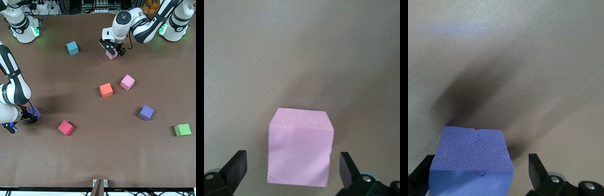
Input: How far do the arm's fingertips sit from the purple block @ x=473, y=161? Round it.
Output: approximately 0.05 metres
